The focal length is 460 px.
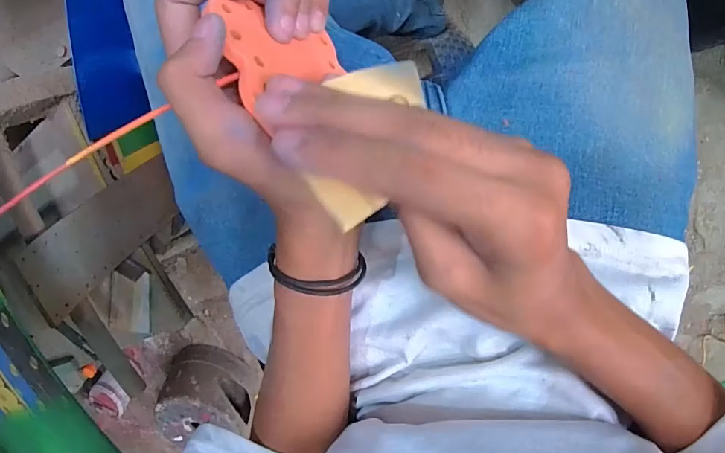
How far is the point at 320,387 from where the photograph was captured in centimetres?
24.5

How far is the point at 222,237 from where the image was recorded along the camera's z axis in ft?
0.952

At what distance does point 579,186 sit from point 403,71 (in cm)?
16.9

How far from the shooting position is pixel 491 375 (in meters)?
0.261

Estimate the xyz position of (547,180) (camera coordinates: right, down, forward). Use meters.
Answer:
(0.060, -0.017, 0.141)

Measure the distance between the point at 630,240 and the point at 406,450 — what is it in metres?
0.199

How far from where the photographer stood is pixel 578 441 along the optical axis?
21.5 centimetres

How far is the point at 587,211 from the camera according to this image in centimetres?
27.0

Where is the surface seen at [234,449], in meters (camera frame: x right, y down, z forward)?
(-0.084, 0.134, 0.254)

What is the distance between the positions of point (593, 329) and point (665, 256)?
0.136 metres

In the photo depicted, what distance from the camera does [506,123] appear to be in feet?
0.879

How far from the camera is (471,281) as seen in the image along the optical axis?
0.159 metres

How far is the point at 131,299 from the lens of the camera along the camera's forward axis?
1.799 feet

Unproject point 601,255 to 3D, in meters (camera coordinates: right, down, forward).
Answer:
(0.155, 0.015, 0.272)

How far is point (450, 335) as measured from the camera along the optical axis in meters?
0.266
